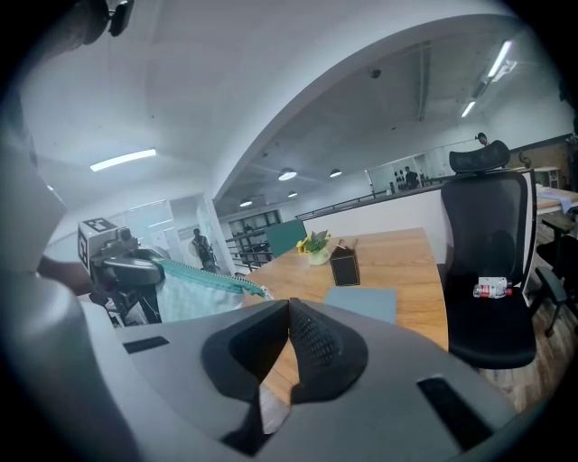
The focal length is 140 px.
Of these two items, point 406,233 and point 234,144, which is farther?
point 234,144

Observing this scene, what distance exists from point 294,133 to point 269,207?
2801mm

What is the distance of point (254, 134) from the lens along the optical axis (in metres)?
1.542

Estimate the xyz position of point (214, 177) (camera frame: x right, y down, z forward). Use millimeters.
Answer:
(-1773, -1257, 2852)

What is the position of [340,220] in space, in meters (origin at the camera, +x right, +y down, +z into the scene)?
(0.407, -0.080, 1.047)

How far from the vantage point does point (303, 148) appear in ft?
12.546

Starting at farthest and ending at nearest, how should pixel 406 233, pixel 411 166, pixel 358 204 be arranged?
pixel 411 166, pixel 358 204, pixel 406 233

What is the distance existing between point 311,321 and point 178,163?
3957 millimetres

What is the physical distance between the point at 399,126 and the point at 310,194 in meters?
4.215

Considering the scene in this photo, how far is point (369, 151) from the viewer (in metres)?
4.363

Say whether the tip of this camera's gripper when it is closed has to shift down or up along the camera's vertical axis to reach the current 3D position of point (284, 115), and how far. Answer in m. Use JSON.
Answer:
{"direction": "up", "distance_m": 1.321}

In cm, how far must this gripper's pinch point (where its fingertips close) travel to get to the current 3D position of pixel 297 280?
55.3

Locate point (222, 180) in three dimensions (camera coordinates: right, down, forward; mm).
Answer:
(-1384, -1025, 2552)

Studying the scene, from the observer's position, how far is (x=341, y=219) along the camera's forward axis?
1041mm

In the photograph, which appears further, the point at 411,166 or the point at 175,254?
the point at 411,166

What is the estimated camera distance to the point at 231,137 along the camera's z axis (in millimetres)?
1950

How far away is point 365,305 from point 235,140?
2547 millimetres

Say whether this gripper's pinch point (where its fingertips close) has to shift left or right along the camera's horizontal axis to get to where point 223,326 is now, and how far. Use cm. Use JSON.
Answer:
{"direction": "left", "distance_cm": 2.7}

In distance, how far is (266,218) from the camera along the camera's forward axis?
519.4 centimetres

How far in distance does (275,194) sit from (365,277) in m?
5.050

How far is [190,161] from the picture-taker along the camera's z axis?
2.665 m

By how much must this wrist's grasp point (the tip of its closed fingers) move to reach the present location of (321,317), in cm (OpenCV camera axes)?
(2.5, -0.3, -3.7)

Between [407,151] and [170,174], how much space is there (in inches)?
290.21

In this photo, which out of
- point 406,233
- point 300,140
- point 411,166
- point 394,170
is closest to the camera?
point 406,233

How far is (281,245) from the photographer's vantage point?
1.660 meters

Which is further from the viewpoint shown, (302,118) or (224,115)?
(302,118)

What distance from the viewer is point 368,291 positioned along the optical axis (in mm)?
368
